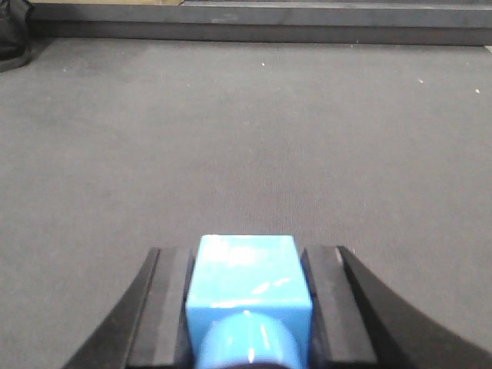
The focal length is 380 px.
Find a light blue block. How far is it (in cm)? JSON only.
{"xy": [251, 274], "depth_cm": 10.0}
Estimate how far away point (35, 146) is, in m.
0.575
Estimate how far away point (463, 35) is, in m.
0.802
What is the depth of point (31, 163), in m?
0.543
